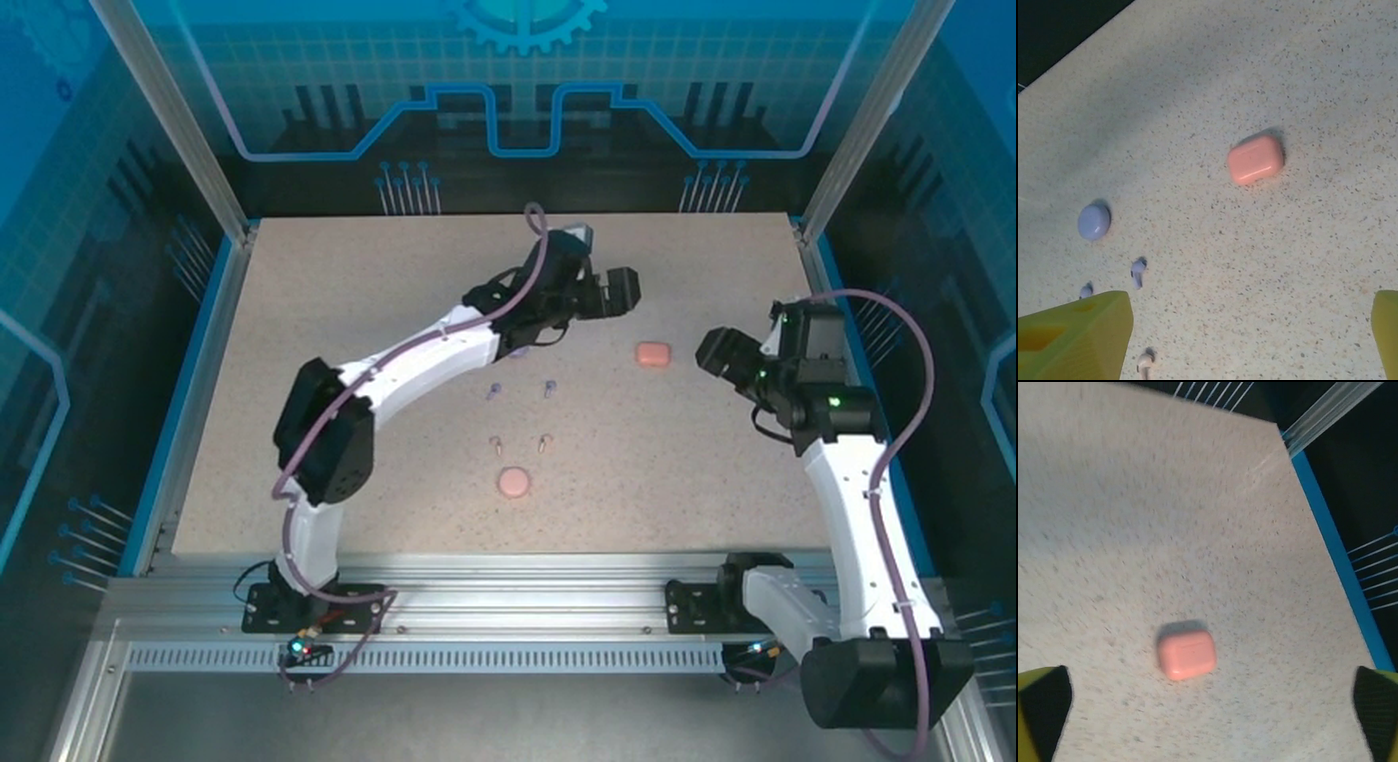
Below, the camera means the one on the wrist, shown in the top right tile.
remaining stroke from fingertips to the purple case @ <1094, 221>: 28.4 cm.
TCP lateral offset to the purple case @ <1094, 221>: Left 20.2 cm.
